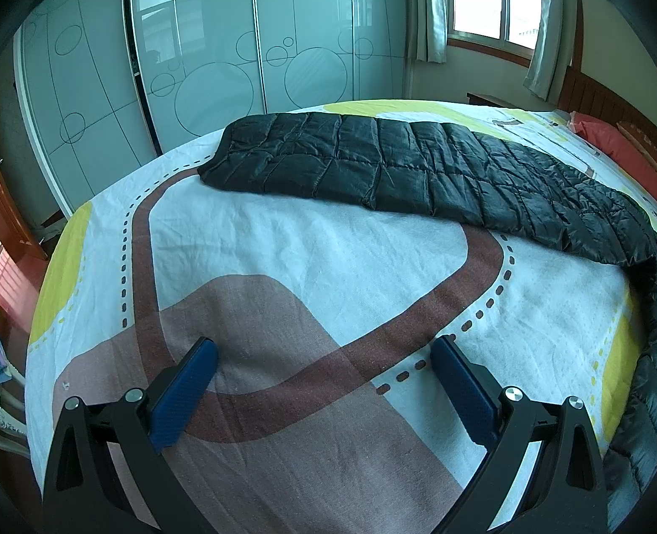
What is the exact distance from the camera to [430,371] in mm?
104

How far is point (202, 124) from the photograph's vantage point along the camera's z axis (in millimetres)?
1311

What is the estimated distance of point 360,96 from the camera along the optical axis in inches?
70.25

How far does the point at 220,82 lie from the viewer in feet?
3.93

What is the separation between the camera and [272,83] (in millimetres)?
1379

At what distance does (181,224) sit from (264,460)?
17.0cm

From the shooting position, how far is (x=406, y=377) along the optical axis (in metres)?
0.10

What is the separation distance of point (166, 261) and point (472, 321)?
0.617 ft

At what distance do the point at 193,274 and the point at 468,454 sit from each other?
17.5 cm

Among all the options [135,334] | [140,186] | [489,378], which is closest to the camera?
[489,378]

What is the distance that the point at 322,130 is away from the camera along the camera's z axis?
0.765 ft

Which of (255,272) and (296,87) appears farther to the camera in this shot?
(296,87)

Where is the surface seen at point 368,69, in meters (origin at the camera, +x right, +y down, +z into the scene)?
(0.330, -1.587, 1.640)

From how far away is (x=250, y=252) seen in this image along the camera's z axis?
154mm

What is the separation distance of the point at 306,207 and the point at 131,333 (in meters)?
0.14

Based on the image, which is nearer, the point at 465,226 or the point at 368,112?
the point at 465,226

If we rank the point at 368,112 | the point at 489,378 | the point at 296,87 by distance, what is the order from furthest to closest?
the point at 296,87, the point at 368,112, the point at 489,378

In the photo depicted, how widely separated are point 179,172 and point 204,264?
14.9cm

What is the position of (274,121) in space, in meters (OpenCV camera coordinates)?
(-0.060, -0.163, 0.256)

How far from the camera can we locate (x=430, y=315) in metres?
0.12

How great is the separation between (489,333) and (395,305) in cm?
5.1

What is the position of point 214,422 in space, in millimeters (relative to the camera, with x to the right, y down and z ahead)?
(-50, 69, 92)

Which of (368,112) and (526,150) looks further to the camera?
(368,112)
